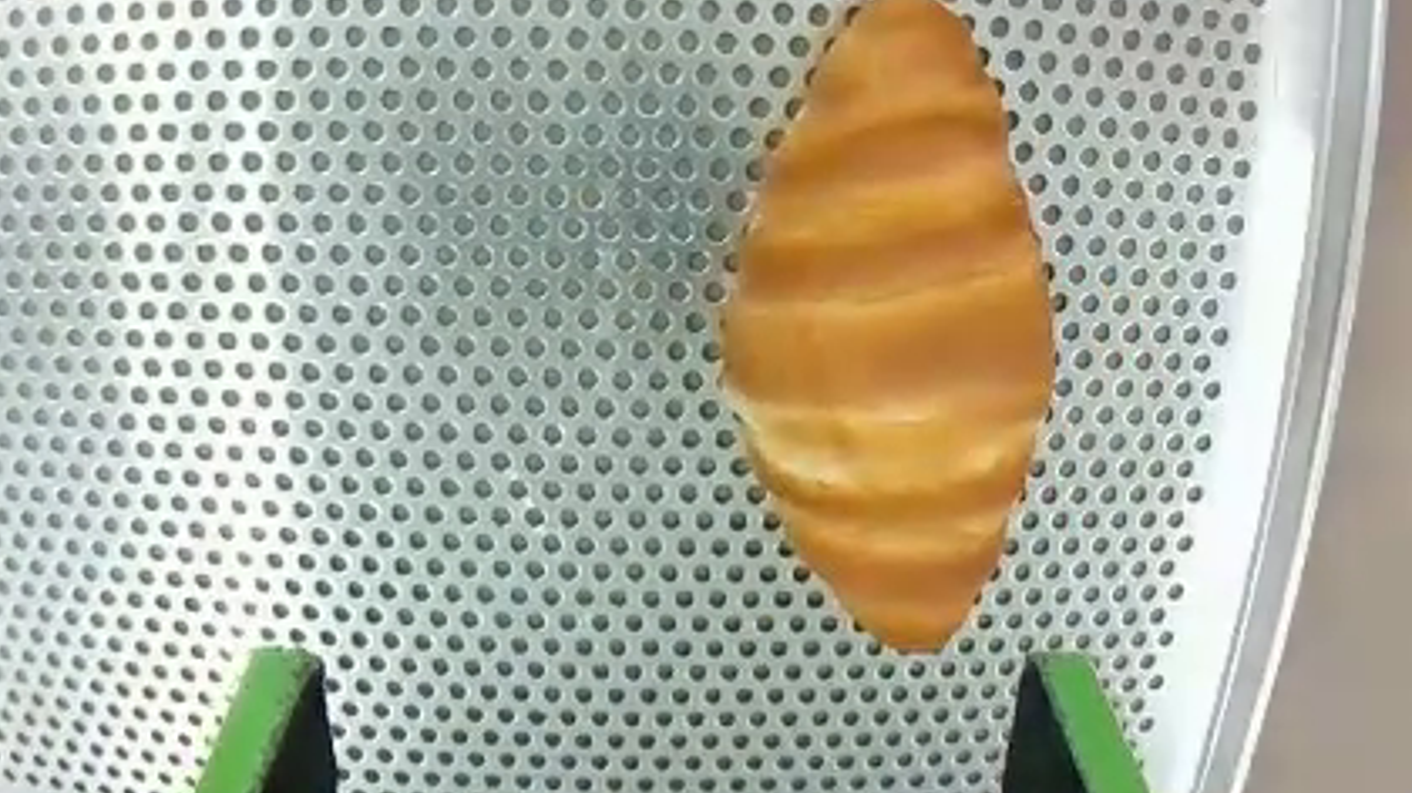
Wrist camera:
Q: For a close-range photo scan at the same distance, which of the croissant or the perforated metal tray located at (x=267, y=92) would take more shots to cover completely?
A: the perforated metal tray
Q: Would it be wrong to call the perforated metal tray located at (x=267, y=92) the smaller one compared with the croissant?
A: yes
